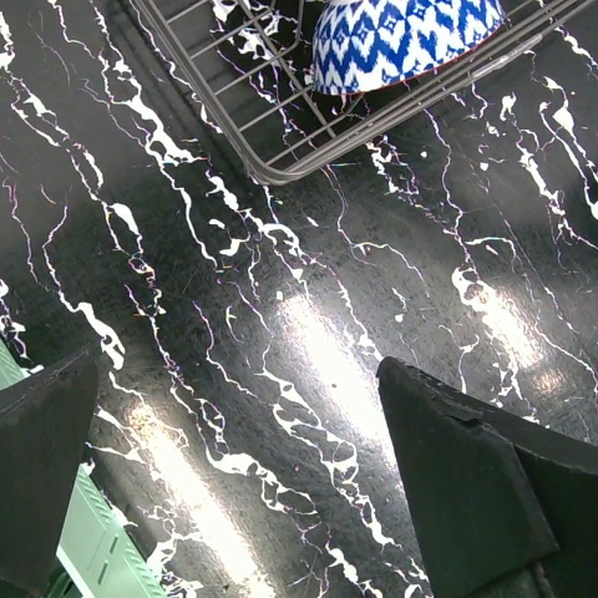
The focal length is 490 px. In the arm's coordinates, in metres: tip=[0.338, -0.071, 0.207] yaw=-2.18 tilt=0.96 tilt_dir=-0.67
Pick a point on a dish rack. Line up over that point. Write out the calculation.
Dish rack: pixel (259, 96)
Where the gripper would land: (216, 356)
Offset right in the image ≈ 0.028 m
Offset up in the image ≈ 0.191 m
Image right, in the arm's axes = (cos(yaw), sin(yaw)) = (cos(-2.18), sin(-2.18)) = (-0.572, -0.820)
Image up, in the arm's axes = (-sin(yaw), cos(yaw)) = (0.820, -0.572)
Move = offset right × image right + offset up × image up = 0.028 × (-0.572, -0.820) + 0.191 × (0.820, -0.572) = (0.141, -0.132) m
Goal = tip + move = (0.338, -0.071) + (0.141, -0.132) = (0.479, -0.203) m
Distance to move = √(0.141² + (-0.132)²) = 0.193 m
Already lined up (within 0.02 m)? 0.193 ≥ 0.02, so no
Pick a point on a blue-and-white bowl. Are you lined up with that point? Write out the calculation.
Blue-and-white bowl: pixel (373, 44)
Where the gripper would land: (216, 356)
Offset right in the image ≈ 0.078 m
Offset up in the image ≈ 0.174 m
Image right, in the arm's axes = (cos(yaw), sin(yaw)) = (cos(-2.18), sin(-2.18)) = (-0.572, -0.820)
Image up, in the arm's axes = (-sin(yaw), cos(yaw)) = (0.820, -0.572)
Move = offset right × image right + offset up × image up = 0.078 × (-0.572, -0.820) + 0.174 × (0.820, -0.572) = (0.098, -0.163) m
Goal = tip + move = (0.338, -0.071) + (0.098, -0.163) = (0.436, -0.234) m
Distance to move = √(0.098² + (-0.163)²) = 0.190 m
Lined up (within 0.02 m)? 0.190 ≥ 0.02, so no
